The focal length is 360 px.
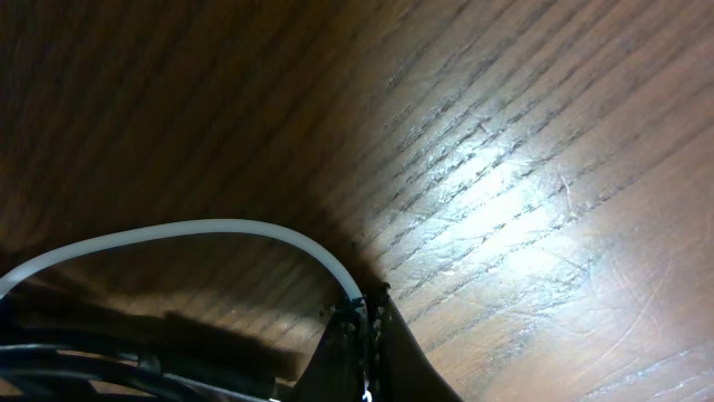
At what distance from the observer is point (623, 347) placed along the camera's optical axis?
0.368ft

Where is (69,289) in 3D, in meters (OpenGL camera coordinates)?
(-0.069, -0.022, -0.086)

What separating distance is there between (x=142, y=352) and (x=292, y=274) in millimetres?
46

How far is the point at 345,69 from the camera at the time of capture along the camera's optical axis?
66mm

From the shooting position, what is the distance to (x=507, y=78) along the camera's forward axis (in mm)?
69

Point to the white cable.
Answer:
[201,228]

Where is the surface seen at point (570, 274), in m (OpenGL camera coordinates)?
(0.057, -0.020, -0.095)

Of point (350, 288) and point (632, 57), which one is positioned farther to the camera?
point (350, 288)

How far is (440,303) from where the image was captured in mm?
97

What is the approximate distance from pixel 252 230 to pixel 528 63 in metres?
0.066

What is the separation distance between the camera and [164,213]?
78 millimetres

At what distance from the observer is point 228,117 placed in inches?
2.72

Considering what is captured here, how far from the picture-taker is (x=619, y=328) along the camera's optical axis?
107mm

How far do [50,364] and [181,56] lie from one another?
8.5 centimetres

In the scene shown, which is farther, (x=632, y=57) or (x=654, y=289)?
(x=654, y=289)

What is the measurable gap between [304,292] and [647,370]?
0.386 ft

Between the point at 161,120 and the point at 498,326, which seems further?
the point at 498,326

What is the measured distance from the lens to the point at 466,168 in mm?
77
